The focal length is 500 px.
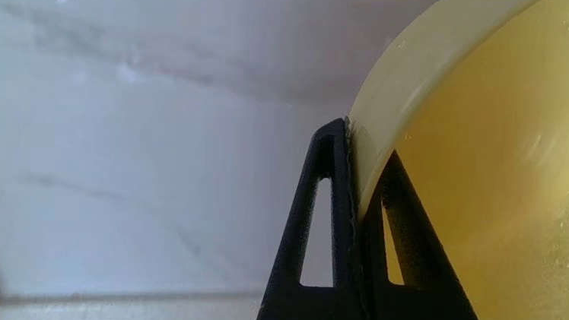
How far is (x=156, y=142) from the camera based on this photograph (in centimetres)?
40.9

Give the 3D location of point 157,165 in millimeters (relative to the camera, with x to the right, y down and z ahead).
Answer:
(-106, 5, 418)

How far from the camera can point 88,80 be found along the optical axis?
1.249ft

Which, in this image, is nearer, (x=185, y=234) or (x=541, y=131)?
(x=541, y=131)

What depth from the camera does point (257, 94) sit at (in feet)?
1.30

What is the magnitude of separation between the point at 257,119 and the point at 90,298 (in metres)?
0.24

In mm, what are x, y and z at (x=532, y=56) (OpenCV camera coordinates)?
(77, -32, 149)

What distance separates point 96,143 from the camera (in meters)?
0.41

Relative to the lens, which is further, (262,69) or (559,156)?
(262,69)

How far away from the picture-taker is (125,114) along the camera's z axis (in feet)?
1.30

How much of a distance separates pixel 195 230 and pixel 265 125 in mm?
121

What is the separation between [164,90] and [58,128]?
9.1cm

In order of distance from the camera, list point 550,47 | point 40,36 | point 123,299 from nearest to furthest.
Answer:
point 550,47, point 40,36, point 123,299

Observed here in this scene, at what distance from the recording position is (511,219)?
169 millimetres

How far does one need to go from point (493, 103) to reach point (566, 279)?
0.205 ft

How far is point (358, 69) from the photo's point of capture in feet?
1.29

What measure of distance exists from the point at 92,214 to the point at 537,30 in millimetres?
389

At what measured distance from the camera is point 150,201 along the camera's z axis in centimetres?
43.4

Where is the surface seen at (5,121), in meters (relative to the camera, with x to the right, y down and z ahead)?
(-0.217, -0.030, 0.391)

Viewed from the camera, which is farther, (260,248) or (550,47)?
(260,248)

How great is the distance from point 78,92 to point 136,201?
105mm

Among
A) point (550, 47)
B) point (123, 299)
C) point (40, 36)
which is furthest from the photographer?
point (123, 299)

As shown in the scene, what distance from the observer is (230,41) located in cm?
37.5
